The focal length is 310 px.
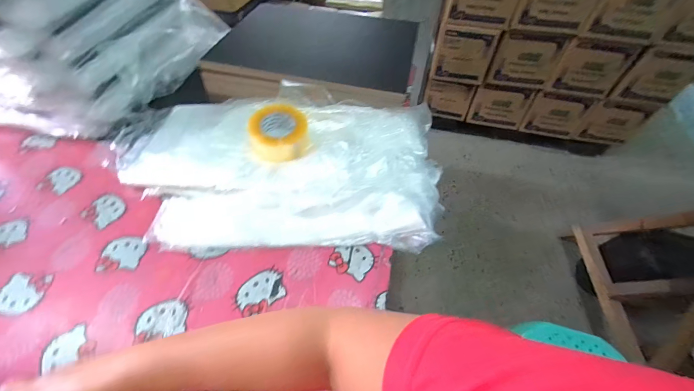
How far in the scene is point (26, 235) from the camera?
23.39 inches

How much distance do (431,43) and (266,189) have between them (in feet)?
4.45

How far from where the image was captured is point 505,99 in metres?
1.71

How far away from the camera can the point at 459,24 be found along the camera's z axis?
1.42 m

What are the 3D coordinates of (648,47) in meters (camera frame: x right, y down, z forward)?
(1.217, -0.596, 1.246)

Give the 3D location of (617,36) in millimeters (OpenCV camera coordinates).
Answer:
(1120, -657, 1278)

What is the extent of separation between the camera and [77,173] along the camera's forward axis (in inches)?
26.86

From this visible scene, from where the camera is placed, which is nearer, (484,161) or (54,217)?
(54,217)

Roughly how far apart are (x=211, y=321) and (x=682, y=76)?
71.07 inches

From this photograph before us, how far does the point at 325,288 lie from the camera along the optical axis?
0.54m

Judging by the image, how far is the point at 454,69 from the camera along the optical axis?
1.61 m

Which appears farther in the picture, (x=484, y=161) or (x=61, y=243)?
(x=484, y=161)

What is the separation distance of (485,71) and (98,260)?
173.8 cm

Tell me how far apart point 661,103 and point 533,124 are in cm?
57.3

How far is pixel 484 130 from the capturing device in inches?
76.25

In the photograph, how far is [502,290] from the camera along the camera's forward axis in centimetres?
141.5

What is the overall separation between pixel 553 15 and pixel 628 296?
121.1 centimetres

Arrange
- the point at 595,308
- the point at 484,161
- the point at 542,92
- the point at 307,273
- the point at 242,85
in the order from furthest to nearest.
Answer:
the point at 484,161 → the point at 542,92 → the point at 595,308 → the point at 242,85 → the point at 307,273

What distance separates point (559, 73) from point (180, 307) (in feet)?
5.98

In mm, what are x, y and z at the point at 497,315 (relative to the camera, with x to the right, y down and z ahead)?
(670, 535, 1373)

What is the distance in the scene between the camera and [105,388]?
11.18 inches

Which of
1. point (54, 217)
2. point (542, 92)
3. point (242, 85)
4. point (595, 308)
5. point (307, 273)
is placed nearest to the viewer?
point (307, 273)
